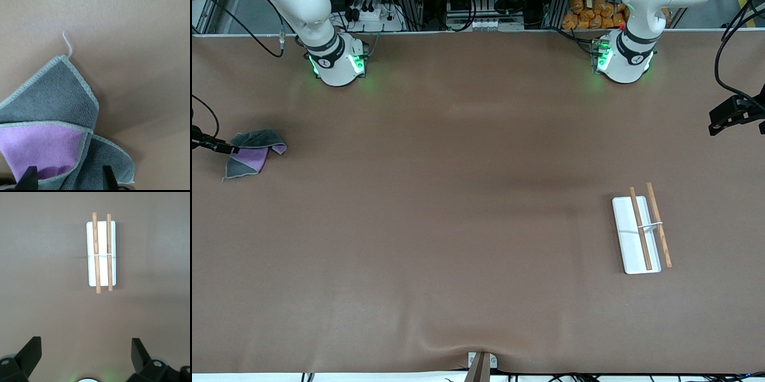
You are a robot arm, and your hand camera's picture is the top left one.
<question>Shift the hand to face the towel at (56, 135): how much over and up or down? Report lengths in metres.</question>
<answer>0.017 m to the left and 0.027 m up.</answer>
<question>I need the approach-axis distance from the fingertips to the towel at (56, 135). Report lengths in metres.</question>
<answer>0.033 m.</answer>
